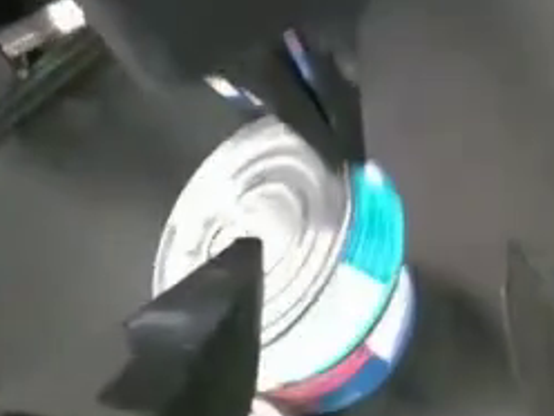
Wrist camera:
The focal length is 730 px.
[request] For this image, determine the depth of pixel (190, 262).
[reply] 10.1 in.
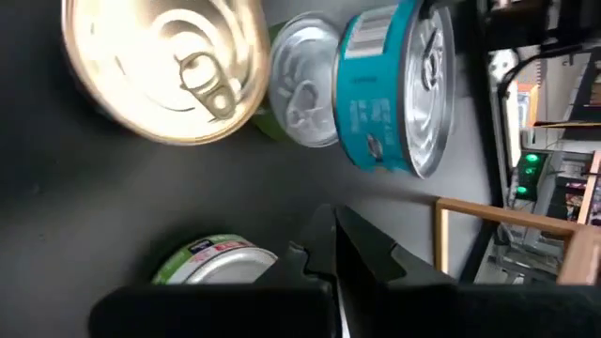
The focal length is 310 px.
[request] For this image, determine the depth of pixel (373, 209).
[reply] 12.9 in.
